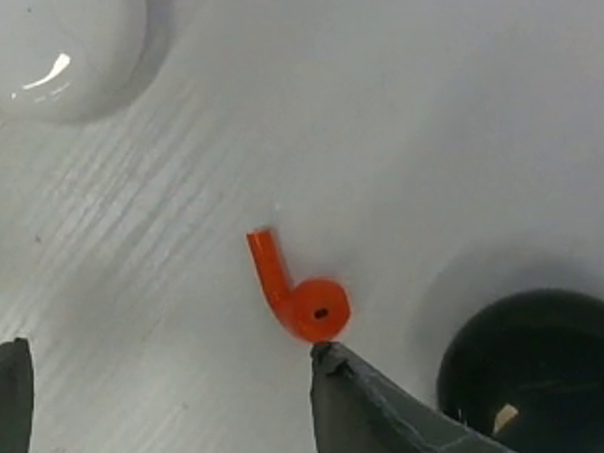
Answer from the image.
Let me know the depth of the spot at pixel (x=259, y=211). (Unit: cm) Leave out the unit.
19.4
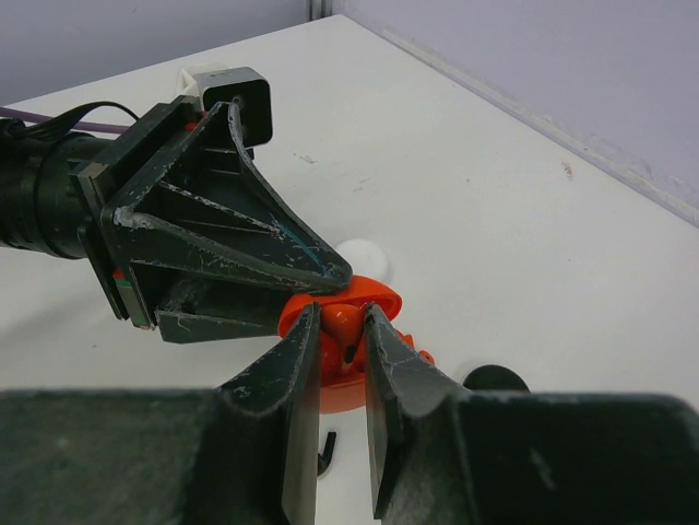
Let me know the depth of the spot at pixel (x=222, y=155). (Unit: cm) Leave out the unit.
18.7
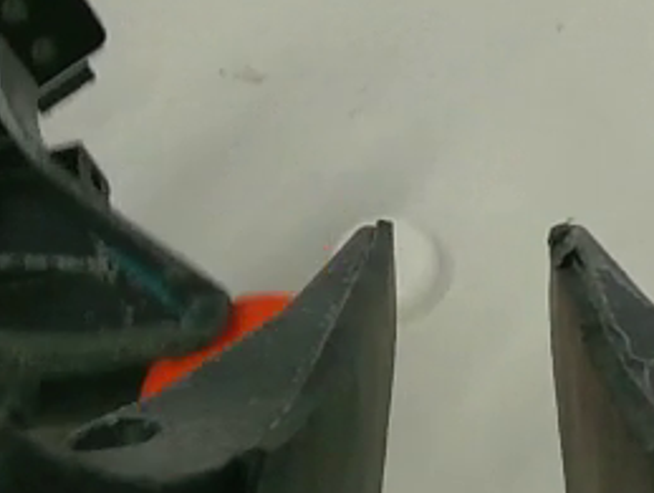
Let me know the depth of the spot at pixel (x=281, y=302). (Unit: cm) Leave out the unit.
23.0
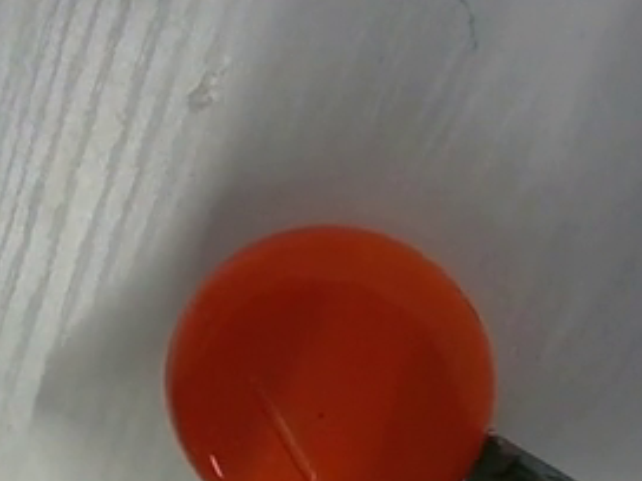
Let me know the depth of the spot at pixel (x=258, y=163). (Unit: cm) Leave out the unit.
14.3
